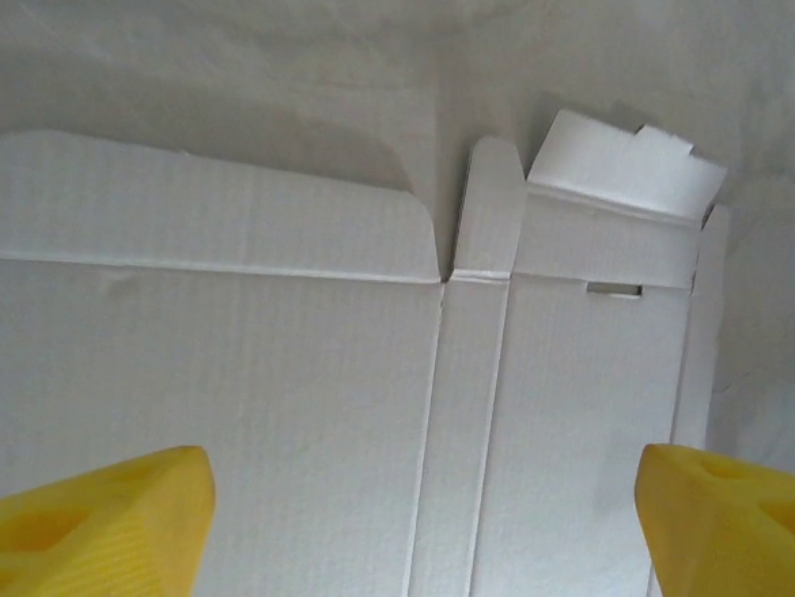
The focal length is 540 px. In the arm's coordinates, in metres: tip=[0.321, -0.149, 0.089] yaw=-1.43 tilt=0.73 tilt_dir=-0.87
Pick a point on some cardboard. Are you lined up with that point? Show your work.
Cardboard: pixel (413, 434)
Spot straight below the gripper: (272, 383)
Offset right in the picture ≈ 0.048 m
Offset up in the picture ≈ -0.026 m
Picture right, in the arm's axes = (cos(yaw), sin(yaw)) = (cos(-1.43), sin(-1.43)) = (0.140, -0.990)
Picture up, in the arm's axes = (-sin(yaw), cos(yaw)) = (0.990, 0.140)
Move = offset right * picture right + offset up * picture up = 0.048 * (0.140, -0.990) + (-0.026) * (0.990, 0.140) = (-0.019, -0.051) m
Goal = tip + move = (0.321, -0.149) + (-0.019, -0.051) = (0.302, -0.200) m
Distance to move = sqrt((-0.019)^2 + (-0.051)^2) = 0.054 m
Lined up (within 0.02 m)? 0.054 >= 0.02, so no
